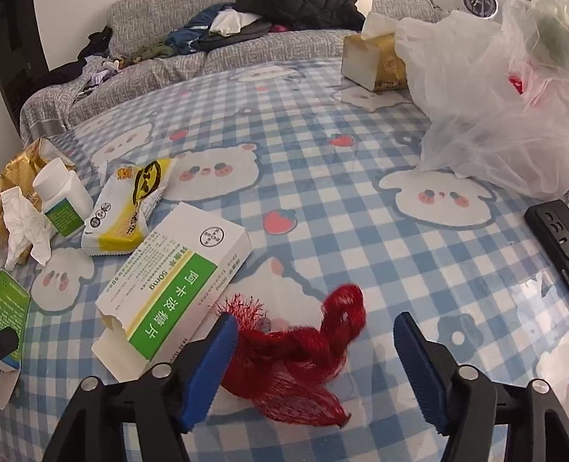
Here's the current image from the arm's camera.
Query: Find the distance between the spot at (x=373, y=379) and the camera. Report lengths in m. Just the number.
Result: 0.117
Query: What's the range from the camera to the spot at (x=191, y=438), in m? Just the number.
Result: 0.105
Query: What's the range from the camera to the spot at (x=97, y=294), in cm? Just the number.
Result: 16.6
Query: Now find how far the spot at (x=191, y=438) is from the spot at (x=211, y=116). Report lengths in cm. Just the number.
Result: 32.8
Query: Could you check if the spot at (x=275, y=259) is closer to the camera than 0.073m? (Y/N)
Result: N.
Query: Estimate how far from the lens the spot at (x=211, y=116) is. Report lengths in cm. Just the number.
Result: 31.5
